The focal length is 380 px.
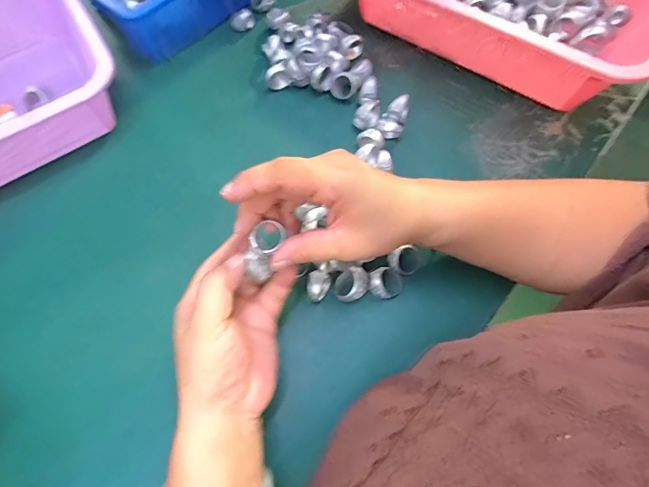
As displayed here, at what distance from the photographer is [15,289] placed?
1.060ft

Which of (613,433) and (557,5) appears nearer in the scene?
(613,433)

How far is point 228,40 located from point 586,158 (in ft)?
1.292

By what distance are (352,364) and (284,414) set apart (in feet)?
0.223

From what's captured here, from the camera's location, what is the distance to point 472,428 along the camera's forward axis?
7.93 inches

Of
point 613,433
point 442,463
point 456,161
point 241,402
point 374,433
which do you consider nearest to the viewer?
point 613,433

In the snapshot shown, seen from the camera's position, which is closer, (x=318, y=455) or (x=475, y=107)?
(x=318, y=455)

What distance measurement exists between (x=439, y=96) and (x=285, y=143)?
16.8 centimetres

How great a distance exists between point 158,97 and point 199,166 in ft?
0.340

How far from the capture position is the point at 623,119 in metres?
0.404

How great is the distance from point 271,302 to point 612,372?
0.193m

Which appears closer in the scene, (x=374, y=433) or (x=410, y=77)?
(x=374, y=433)

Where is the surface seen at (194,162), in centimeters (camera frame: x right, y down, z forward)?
(-13.0, -8.0, 36.9)

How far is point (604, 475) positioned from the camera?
163 mm

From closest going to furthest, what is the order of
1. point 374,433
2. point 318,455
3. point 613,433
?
point 613,433
point 374,433
point 318,455

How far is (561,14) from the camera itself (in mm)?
418

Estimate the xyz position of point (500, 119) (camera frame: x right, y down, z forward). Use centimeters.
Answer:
(17.4, -12.4, 40.5)

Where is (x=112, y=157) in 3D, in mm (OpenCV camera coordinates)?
(-215, -87, 367)

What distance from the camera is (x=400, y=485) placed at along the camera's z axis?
0.199m

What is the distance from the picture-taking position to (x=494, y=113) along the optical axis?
0.407 metres

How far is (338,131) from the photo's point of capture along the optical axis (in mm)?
391

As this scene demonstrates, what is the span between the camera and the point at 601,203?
11.60 inches

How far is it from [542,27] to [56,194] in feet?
1.711
